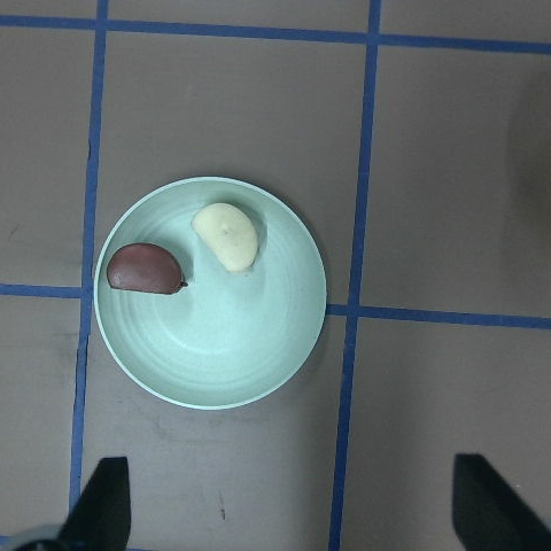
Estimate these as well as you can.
Prompt: Measured only along the gripper's pointing direction, how far away from the fingertips is the brown bun at (146, 269)? Tell me briefly.
Response: 29.0 centimetres ahead.

Prompt: How far to the left or right of where the gripper is pointing is the brown bun at (146, 269)? Tell me briefly.
Response: 9.7 centimetres to the left.

Prompt: What's the offset between my fingertips and the cream bun at (226, 237), per axis of my own frame? Reply in plain English.
Response: 2.9 centimetres to the left, 6.1 centimetres up and 28.9 centimetres forward, relative to the hand.

Prompt: Say whether I should move up or down, in my camera's view, to point at the brown bun at (146, 269). Tell me briefly.
Response: Nudge it up.

Prompt: How far would my fingertips travel in a straight line to get to the green plate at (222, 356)? Tell me briefly.
Response: The fingertips are 32.2 centimetres from the green plate.

